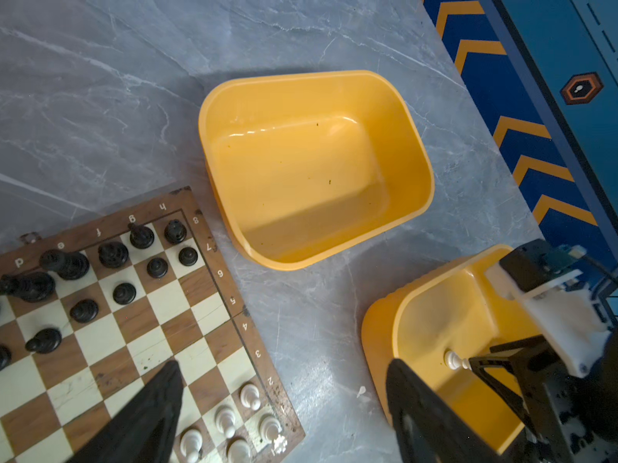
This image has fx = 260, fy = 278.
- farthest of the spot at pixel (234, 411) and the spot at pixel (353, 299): The spot at pixel (353, 299).
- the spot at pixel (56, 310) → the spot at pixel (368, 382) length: 29 centimetres.
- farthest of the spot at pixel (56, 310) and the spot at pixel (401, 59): The spot at pixel (401, 59).
